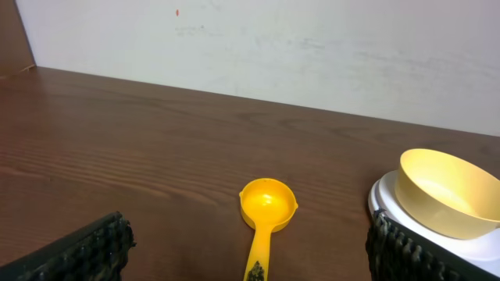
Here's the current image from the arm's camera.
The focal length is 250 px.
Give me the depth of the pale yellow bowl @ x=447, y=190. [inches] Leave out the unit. 12.8
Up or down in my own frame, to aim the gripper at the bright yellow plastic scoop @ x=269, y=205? down
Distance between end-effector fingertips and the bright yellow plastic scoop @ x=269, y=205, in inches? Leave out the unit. 8.9
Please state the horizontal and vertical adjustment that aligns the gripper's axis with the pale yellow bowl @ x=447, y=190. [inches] 10.0 right, 5.1 down
